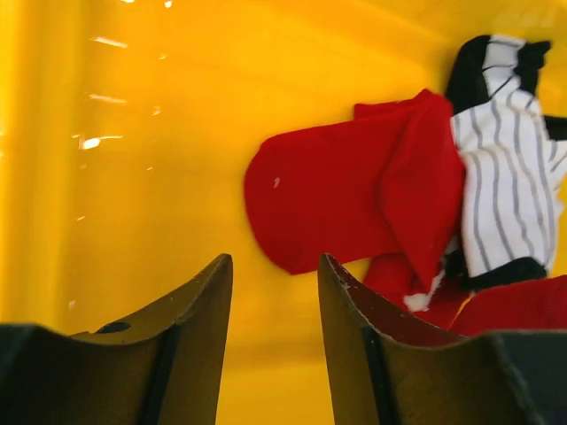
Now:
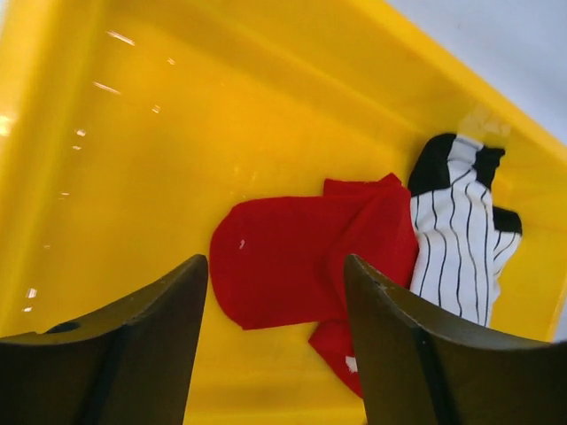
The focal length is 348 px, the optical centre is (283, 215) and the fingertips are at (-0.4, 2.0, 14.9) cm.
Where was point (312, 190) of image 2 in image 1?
[343, 117]
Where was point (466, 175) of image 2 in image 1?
[507, 84]
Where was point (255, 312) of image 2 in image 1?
[301, 253]
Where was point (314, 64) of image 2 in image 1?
out of view
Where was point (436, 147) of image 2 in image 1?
[470, 53]
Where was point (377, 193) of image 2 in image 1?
[417, 107]
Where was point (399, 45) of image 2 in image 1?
out of view
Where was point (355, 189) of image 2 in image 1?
[390, 108]
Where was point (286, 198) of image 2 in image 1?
[316, 128]
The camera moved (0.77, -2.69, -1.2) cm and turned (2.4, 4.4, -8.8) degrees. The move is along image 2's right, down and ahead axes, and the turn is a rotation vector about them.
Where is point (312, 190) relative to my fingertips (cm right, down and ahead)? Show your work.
In image 1: (343, 117)
Lens distortion: small
Corrected for the turn = (343, 117) rotated by (-2.4, -4.4, 8.8) degrees = (328, 142)
Shift in y = 142 − 190 = -48 px
Pixels from centre = 142 − 215 = -73 px
Depth = (focal length × move down − pixels from centre × move ahead) ÷ shift = (348 × (-2.69) − (-73) × (-1.2)) ÷ (-48) = (-936.12 − 87.6) ÷ (-48) = -1023.72 ÷ (-48) = 21.3 cm
Right of the camera = (x − centre x) × depth ÷ focal length = (312 − 283) × 21.3 ÷ 348 = 1.8 cm
Down from the camera = (y − centre y) × depth ÷ focal length = (190 − 215) × 21.3 ÷ 348 = -1.5 cm
From the fingertips = (right, down, depth) − fingertips = (1.8, -1.5, 21.3) − (-0.4, 2.0, 14.9) = (2.2, -3.5, 6.4) cm
Would the fingertips close on that exact spot? no
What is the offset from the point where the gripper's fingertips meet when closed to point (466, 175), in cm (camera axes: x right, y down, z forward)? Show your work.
In image 1: (507, 84)
Lens distortion: small
Corrected for the turn = (507, 84) rotated by (-2.4, -4.4, 8.8) degrees = (484, 137)
Shift in y = 137 − 175 = -38 px
Pixels from centre = 137 − 215 = -78 px
Depth = (focal length × move down − pixels from centre × move ahead) ÷ shift = (348 × (-2.69) − (-78) × (-1.2)) ÷ (-38) = (-936.12 − 93.6) ÷ (-38) = -1029.72 ÷ (-38) = 27.1 cm
Right of the camera = (x − centre x) × depth ÷ focal length = (466 − 283) × 27.1 ÷ 348 = 14.3 cm
Down from the camera = (y − centre y) × depth ÷ focal length = (175 − 215) × 27.1 ÷ 348 = -3.1 cm
From the fingertips = (right, down, depth) − fingertips = (14.3, -3.1, 27.1) − (-0.4, 2.0, 14.9) = (14.7, -5.1, 12.2) cm
Would the fingertips close on that exact spot? no
